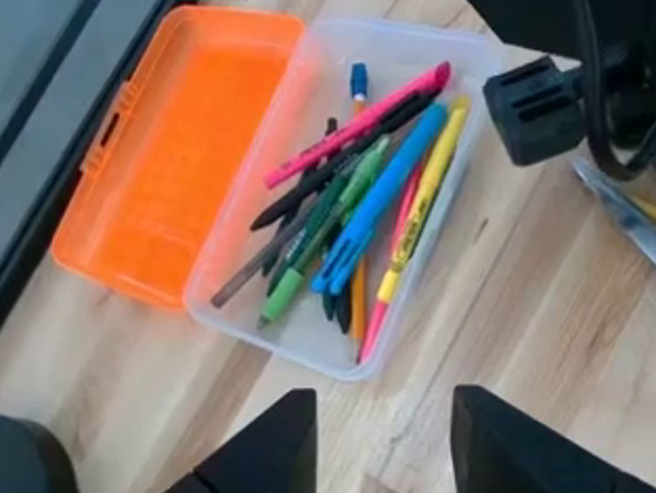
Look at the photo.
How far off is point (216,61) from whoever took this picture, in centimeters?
52.7cm
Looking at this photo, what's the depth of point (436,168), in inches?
15.9in
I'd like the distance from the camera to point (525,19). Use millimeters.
228mm
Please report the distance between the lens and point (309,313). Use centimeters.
41.6cm
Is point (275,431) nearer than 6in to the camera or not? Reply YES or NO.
YES
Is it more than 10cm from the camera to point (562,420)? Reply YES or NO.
YES
